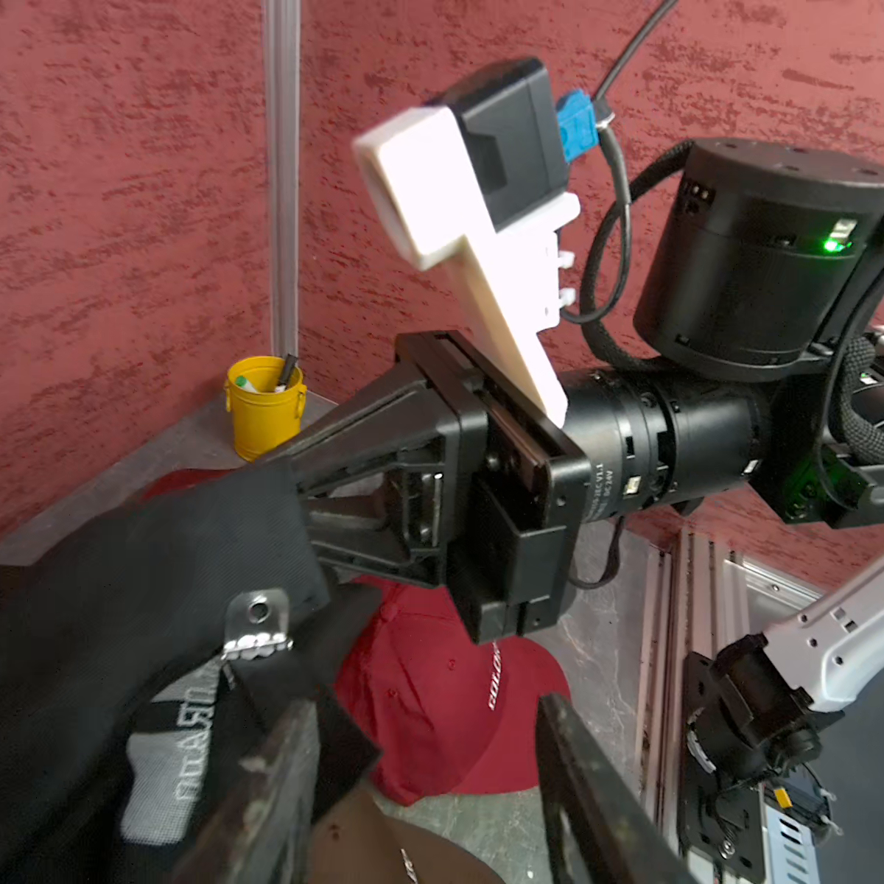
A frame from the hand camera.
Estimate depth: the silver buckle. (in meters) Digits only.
0.137
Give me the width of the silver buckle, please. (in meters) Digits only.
0.018
